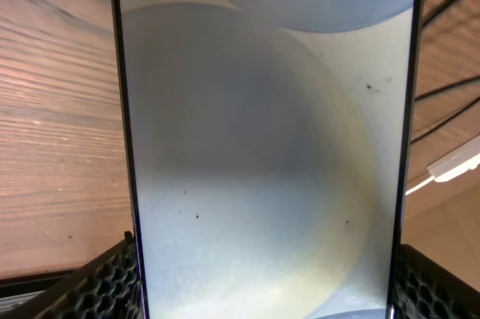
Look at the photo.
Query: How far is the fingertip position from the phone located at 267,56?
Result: roughly 0.059 metres
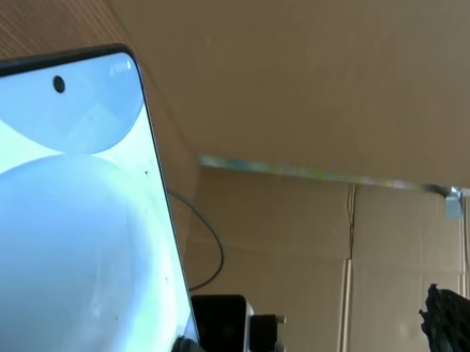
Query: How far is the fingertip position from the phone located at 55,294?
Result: roughly 0.050 metres
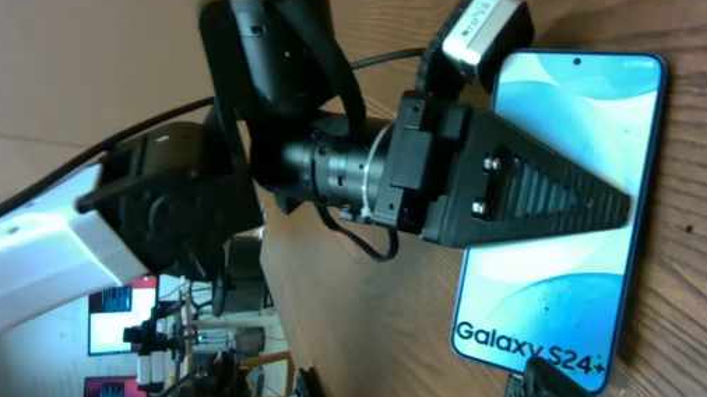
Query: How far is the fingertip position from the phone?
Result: roughly 0.157 metres
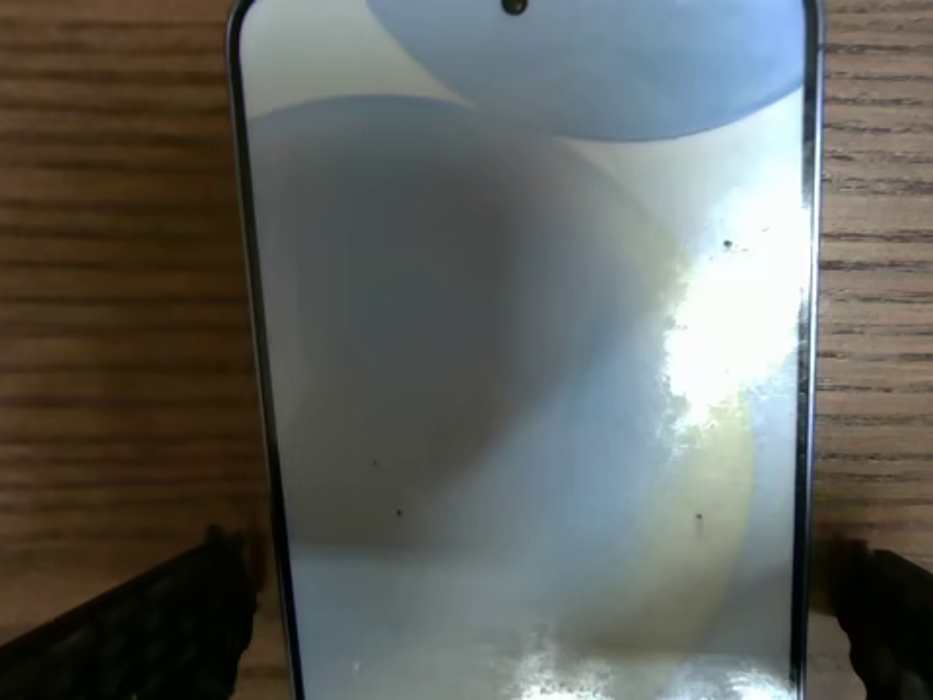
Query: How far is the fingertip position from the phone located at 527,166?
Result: roughly 0.059 metres
